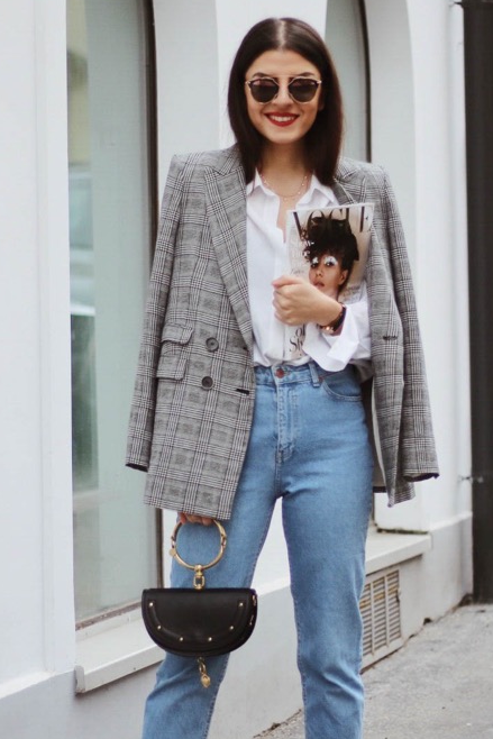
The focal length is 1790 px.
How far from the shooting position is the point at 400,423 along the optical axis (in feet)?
12.2

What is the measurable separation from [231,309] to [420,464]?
518mm

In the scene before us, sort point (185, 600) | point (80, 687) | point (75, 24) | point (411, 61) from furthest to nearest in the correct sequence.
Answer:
point (411, 61), point (75, 24), point (80, 687), point (185, 600)

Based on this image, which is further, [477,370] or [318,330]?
[477,370]

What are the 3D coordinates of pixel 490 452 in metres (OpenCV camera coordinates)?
(1.06, 0.36, 7.83)

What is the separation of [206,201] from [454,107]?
4.46m

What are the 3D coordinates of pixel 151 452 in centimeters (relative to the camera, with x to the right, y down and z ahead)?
(-19, 17, 365)

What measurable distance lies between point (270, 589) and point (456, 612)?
2240 mm

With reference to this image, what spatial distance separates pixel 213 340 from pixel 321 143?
48 cm

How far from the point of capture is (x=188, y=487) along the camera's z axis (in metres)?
3.58

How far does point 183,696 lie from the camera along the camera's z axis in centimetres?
367

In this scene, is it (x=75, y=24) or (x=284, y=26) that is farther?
(x=75, y=24)

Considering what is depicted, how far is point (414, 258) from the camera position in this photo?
7.26 m

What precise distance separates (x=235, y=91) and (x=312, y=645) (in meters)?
1.15

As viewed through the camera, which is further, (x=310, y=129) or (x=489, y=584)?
(x=489, y=584)

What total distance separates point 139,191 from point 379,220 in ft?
5.58

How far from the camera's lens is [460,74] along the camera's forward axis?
314 inches

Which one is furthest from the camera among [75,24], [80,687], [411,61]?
[411,61]

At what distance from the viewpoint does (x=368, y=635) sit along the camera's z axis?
6.51 m

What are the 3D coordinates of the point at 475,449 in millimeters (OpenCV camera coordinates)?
(1001, 351, 7836)

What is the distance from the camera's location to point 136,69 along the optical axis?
17.5 feet

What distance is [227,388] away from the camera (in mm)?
3588

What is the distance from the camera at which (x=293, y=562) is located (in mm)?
3738
